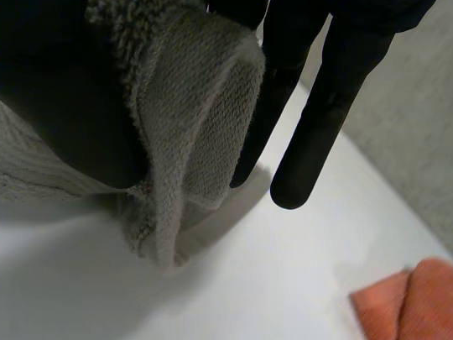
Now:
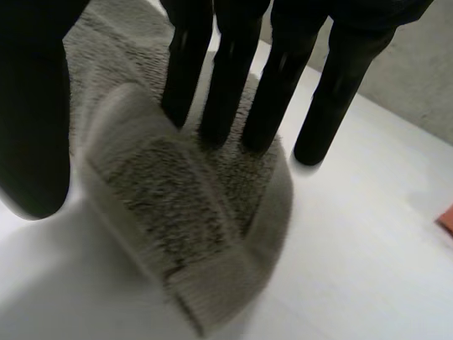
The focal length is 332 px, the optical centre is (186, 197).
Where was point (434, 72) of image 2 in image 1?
[424, 148]
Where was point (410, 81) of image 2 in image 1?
[402, 149]
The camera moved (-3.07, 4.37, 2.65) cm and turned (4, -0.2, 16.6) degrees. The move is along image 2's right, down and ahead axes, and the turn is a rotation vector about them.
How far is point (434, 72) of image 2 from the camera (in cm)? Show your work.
Same point in image 1: (424, 148)
Lens distortion: small
Without the rotation = (424, 148) rotated by (-4, 0.2, -16.6) degrees = (402, 106)
Parallax in y = 106 - 72 = 34 px
Pixels from centre = 106 - 197 = -91 px
Depth = (focal length * move down - pixels from centre * move ahead) / parallax = (332 * 4.37 - (-91) * 2.65) / 34 = (1450.84 - (-241.15)) / 34 = 1691.99 / 34 = 49.8 cm
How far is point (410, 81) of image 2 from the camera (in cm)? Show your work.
Same point in image 1: (402, 149)
Lens distortion: small
Without the rotation = (402, 149) rotated by (-4, 0.2, -16.6) degrees = (381, 113)
Parallax in y = 113 - 81 = 32 px
Pixels from centre = 113 - 197 = -84 px
Depth = (focal length * move down - pixels from centre * move ahead) / parallax = (332 * 4.37 - (-84) * 2.65) / 32 = (1450.84 - (-222.6)) / 32 = 1673.44 / 32 = 52.3 cm
